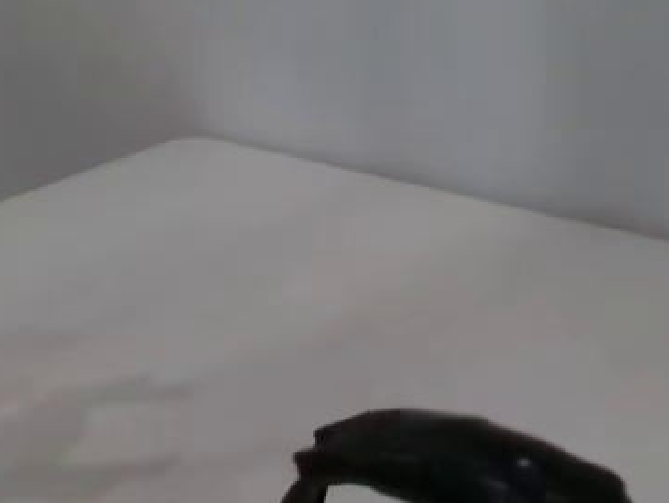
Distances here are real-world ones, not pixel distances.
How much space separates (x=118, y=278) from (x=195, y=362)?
15.4 cm

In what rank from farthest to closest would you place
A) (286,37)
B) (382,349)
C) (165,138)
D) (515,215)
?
(165,138) → (286,37) → (515,215) → (382,349)

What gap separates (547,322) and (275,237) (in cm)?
23.9

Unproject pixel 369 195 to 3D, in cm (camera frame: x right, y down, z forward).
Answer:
(2.4, -4.0, 78.5)

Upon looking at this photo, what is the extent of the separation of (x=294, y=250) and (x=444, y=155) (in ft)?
0.421

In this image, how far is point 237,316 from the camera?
0.641 m

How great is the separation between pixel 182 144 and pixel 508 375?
0.540 m

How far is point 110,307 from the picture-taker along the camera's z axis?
2.269 feet

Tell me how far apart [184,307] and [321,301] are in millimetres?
88

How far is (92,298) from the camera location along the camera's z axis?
0.710 meters

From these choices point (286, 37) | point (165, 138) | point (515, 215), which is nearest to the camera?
point (515, 215)

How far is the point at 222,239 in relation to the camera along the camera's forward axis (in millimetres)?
760

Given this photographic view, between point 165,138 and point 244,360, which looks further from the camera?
point 165,138

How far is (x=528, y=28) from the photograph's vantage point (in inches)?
25.71

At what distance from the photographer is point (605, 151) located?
64.7cm

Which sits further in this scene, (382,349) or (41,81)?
(41,81)

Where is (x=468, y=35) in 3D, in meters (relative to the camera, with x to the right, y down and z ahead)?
(0.084, -0.136, 0.695)

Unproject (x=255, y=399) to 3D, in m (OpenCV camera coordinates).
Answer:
(-0.038, 0.072, 0.550)

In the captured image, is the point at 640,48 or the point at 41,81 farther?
the point at 41,81

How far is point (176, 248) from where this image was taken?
762mm

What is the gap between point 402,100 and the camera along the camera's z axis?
770 millimetres

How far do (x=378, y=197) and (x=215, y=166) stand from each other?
0.629 feet

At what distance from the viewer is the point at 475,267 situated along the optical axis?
640 mm
